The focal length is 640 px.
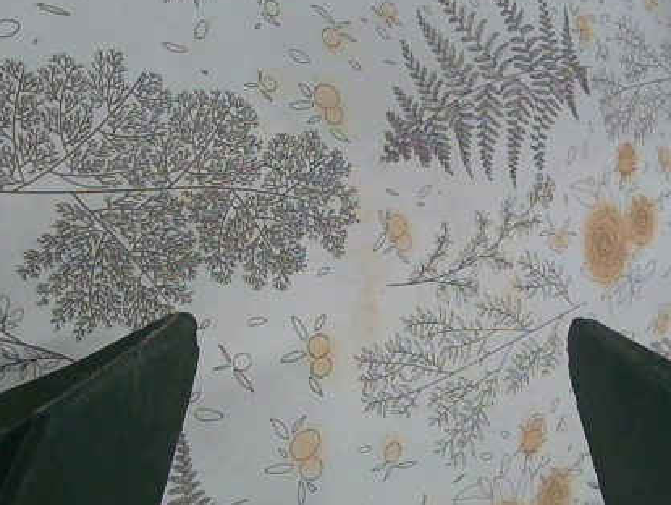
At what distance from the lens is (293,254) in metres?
0.237

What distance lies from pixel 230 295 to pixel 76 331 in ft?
0.165

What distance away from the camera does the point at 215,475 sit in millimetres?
218

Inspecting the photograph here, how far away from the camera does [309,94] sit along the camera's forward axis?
24.3 centimetres

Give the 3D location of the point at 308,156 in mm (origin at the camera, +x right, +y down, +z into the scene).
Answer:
(-10, -36, 242)

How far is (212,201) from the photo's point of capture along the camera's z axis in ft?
0.724

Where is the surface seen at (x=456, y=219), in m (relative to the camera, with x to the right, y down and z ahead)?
(0.055, -0.015, 0.284)

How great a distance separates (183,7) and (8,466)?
0.174m

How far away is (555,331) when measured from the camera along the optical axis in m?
0.322

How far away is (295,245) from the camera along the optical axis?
0.238 m

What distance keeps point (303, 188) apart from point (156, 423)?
0.421 feet

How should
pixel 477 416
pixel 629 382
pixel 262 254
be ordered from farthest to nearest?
pixel 477 416, pixel 262 254, pixel 629 382

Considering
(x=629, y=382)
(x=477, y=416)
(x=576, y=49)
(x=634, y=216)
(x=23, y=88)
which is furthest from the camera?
(x=634, y=216)

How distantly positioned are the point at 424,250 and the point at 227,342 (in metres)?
0.097

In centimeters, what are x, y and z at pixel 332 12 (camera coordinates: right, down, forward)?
(-0.1, -9.4, 25.0)

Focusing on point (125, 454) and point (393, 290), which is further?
point (393, 290)

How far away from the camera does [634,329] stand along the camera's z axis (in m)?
0.364

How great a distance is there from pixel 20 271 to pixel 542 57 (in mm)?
261

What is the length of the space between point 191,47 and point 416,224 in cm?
11.4

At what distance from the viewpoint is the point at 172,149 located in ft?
0.699

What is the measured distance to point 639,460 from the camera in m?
0.105

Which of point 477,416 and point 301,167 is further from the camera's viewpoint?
point 477,416

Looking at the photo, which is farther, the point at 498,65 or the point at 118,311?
the point at 498,65
